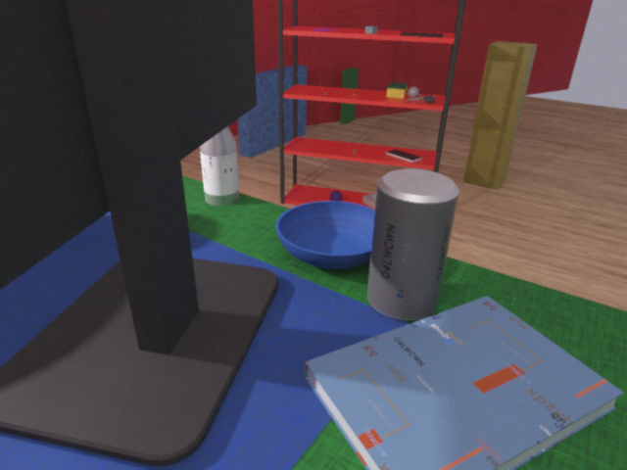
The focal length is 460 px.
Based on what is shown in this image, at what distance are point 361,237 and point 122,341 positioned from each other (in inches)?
10.87

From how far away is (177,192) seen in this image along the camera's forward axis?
0.339m

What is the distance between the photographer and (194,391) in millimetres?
326

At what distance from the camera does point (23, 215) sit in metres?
0.235

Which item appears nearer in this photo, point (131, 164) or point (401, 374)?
point (131, 164)

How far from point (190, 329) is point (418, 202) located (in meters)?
0.211

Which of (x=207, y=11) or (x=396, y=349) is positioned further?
(x=207, y=11)

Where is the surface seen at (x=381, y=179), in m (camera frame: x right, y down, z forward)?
(0.057, -0.046, 0.386)

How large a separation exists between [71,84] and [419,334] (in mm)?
299

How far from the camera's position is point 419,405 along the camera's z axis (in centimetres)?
31.1

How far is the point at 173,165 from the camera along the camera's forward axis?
0.328 meters

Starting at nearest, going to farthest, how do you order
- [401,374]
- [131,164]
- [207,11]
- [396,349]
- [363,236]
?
[131,164] → [401,374] → [396,349] → [207,11] → [363,236]

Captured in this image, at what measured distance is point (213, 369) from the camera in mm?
345

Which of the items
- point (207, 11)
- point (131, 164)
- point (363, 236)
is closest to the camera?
point (131, 164)

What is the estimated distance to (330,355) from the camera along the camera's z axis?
13.81 inches

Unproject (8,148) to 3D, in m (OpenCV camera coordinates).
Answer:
(-0.146, -0.041, 0.222)

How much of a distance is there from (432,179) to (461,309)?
4.60 inches

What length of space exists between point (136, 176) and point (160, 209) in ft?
0.118

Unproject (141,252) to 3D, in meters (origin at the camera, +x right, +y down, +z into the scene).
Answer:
(-0.116, 0.012, 0.313)

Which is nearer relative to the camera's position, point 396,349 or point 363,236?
point 396,349

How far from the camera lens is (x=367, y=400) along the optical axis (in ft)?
1.030

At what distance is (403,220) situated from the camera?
0.366 m

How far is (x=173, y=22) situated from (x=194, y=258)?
22.6cm
